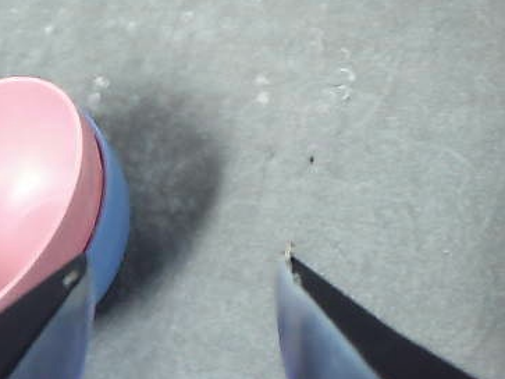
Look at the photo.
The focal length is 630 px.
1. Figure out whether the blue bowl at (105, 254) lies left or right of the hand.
left
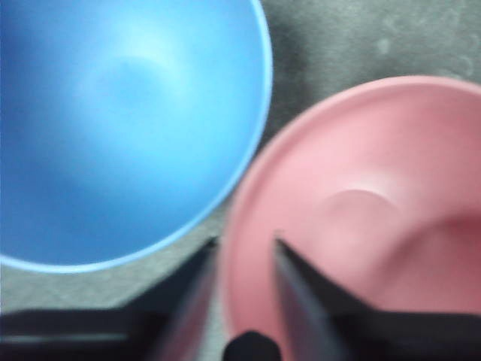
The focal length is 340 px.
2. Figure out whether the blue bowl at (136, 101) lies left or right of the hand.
left
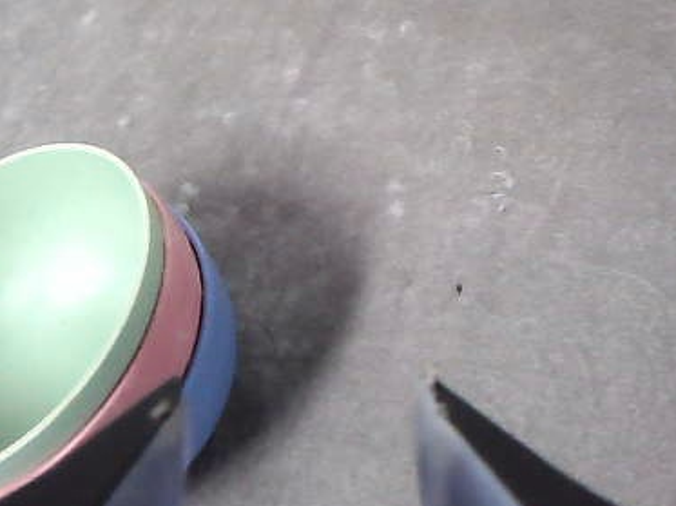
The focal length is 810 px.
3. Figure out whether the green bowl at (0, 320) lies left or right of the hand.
left
